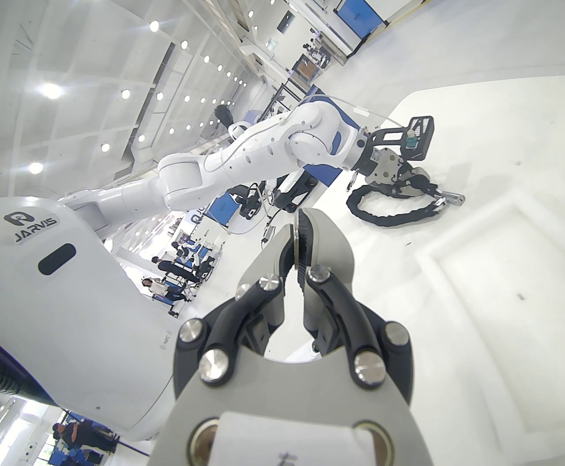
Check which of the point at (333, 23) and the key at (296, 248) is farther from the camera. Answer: It would be the point at (333, 23).
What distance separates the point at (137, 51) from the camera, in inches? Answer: Estimated at 135 in.
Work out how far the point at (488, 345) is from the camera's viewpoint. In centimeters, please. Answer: About 22 cm.
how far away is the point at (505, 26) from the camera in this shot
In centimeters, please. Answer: Its depth is about 135 cm.
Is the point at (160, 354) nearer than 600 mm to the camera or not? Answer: yes
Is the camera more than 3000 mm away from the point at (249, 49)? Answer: yes
